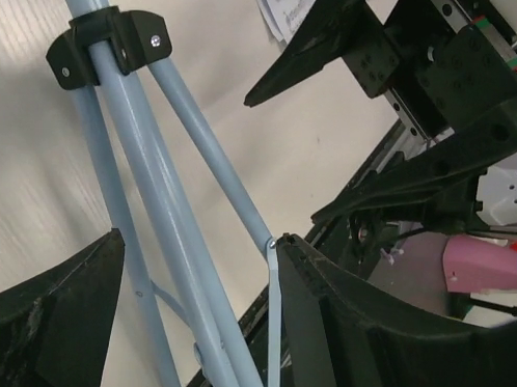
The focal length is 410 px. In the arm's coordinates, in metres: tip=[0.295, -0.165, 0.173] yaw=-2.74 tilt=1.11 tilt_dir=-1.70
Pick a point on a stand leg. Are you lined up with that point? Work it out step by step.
Stand leg: pixel (84, 98)
Where the gripper would land if lowered straight down: (37, 223)
Gap right in the image ≈ -0.003 m
Gap up in the image ≈ 0.067 m
Image right, in the arm's axes = (cos(yaw), sin(yaw)) = (cos(-2.74), sin(-2.74)) = (-0.920, -0.391)
Image up, in the arm's axes = (-sin(yaw), cos(yaw)) = (0.391, -0.920)
Move = gap right × image right + gap up × image up = -0.003 × (-0.920, -0.391) + 0.067 × (0.391, -0.920) = (0.029, -0.060) m
Target = tip + move = (0.295, -0.165) + (0.029, -0.060) = (0.324, -0.225) m
Length of the move = √(0.029² + (-0.060)²) = 0.067 m
Lined up (within 0.02 m)? 0.067 ≥ 0.02, so no
